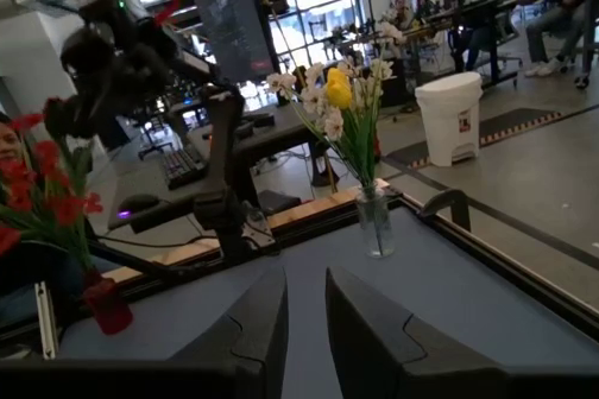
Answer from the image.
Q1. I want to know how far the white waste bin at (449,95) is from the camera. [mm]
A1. About 2768 mm.

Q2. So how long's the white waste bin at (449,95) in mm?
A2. About 620 mm.

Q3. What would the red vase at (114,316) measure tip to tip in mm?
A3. About 123 mm.

